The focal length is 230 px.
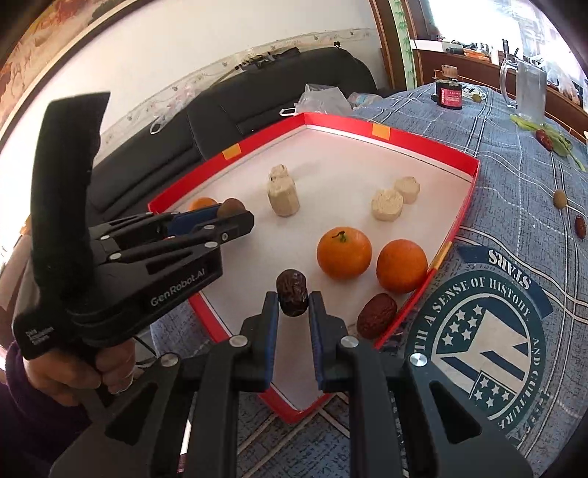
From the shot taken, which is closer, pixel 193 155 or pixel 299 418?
pixel 299 418

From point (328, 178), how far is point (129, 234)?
0.184 m

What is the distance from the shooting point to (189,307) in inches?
6.18

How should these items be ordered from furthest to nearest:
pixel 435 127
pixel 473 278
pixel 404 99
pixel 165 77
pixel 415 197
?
pixel 165 77
pixel 404 99
pixel 435 127
pixel 415 197
pixel 473 278

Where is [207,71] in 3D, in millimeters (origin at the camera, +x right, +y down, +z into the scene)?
(-442, -894, 872)

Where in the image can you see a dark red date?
[291, 297]

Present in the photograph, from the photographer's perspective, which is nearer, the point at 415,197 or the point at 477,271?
the point at 477,271

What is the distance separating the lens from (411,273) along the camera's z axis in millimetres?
110

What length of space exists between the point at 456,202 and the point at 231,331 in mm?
210

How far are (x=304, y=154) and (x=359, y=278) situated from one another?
0.587 ft

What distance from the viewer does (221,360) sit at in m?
0.066

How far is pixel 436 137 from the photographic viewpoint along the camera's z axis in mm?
238

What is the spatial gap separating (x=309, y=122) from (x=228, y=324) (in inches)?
11.70

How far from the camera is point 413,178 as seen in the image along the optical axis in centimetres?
17.1

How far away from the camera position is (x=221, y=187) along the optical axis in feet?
0.826

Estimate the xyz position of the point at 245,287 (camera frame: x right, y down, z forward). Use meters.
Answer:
(-0.033, 0.032, 0.157)

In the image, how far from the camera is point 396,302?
0.396 feet

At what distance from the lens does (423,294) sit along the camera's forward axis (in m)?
0.124
